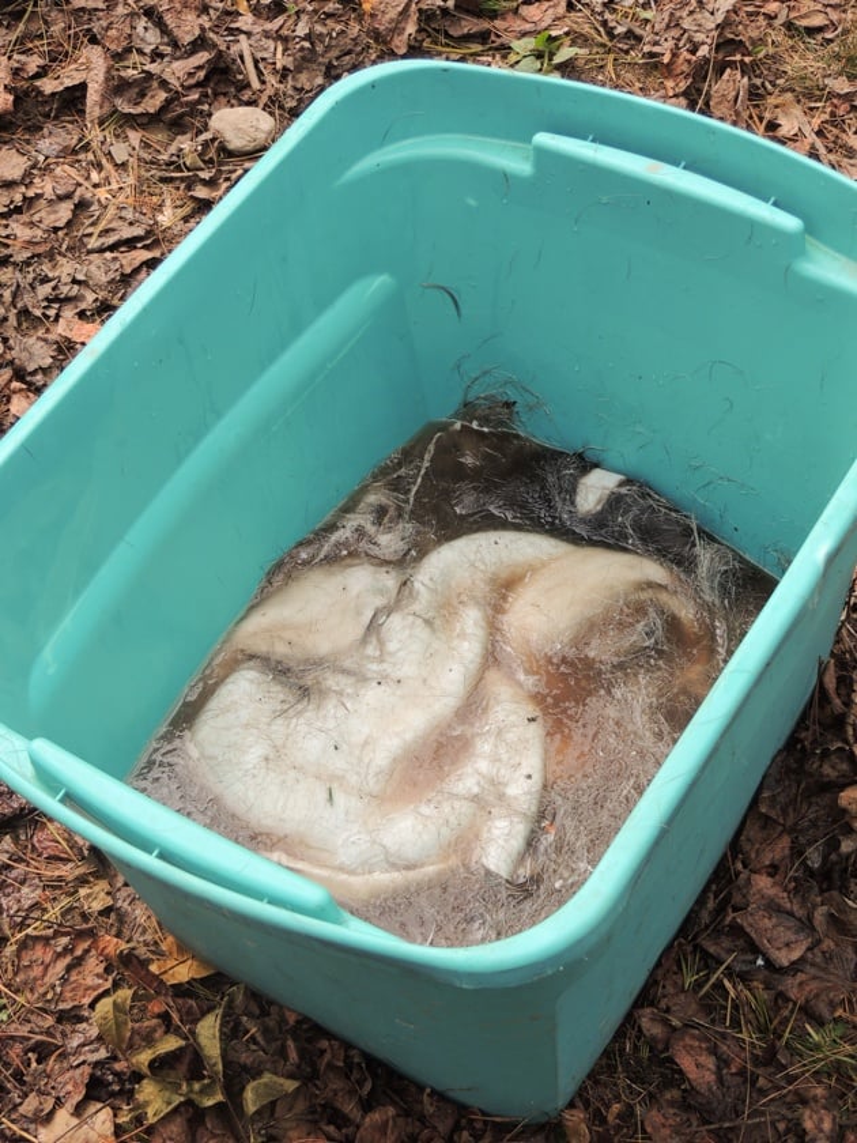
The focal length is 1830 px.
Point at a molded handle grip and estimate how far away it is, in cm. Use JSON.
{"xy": [169, 834], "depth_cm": 103.3}
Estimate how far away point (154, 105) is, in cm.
167.3
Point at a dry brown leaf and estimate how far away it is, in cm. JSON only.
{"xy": [777, 934], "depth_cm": 129.6}
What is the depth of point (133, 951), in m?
1.320
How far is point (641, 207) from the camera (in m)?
1.314
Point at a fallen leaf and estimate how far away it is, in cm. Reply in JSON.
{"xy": [173, 1094], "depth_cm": 125.7}
